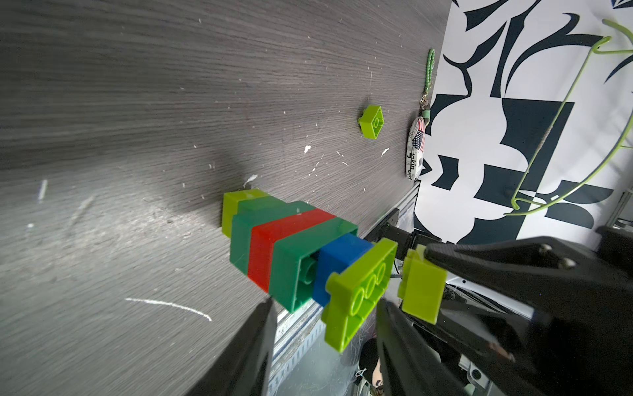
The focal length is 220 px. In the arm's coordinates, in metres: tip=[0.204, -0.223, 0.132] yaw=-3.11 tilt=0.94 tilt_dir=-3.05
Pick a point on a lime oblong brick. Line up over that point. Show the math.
Lime oblong brick: at (359, 291)
Going straight down, the gripper lands at: (190, 223)
Offset right in the image ≈ 0.015 m
Offset up in the image ≈ 0.008 m (measured parallel to the ground, though from here the point appears below the landing spot)
Image right, in the arm's axes = (cos(yaw), sin(yaw)) = (cos(-3.11), sin(-3.11)) = (-1.000, -0.032)
Image up, in the arm's axes = (-sin(yaw), cos(yaw)) = (0.032, -1.000)
Move = offset right × image right + offset up × image up = 0.015 × (-1.000, -0.032) + 0.008 × (0.032, -1.000) = (-0.015, -0.008) m
Target = tip + move = (0.204, -0.223) + (-0.015, -0.008) = (0.189, -0.231) m
Distance to move = √((-0.015)² + (-0.008)²) = 0.017 m
Already lined up (within 0.02 m)? 0.017 < 0.02, so yes
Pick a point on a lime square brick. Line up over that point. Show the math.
Lime square brick: at (423, 291)
Going straight down, the gripper lands at: (190, 223)
Offset right in the image ≈ 0.058 m
Offset up in the image ≈ -0.018 m
Image right, in the arm's axes = (cos(yaw), sin(yaw)) = (cos(-3.11), sin(-3.11)) = (-1.000, -0.032)
Image up, in the arm's axes = (-sin(yaw), cos(yaw)) = (0.032, -1.000)
Move = offset right × image right + offset up × image up = 0.058 × (-1.000, -0.032) + (-0.018) × (0.032, -1.000) = (-0.059, 0.016) m
Target = tip + move = (0.204, -0.223) + (-0.059, 0.016) = (0.145, -0.207) m
Distance to move = √((-0.059)² + 0.016²) = 0.061 m
Already lined up (within 0.02 m)? 0.061 ≥ 0.02, so no
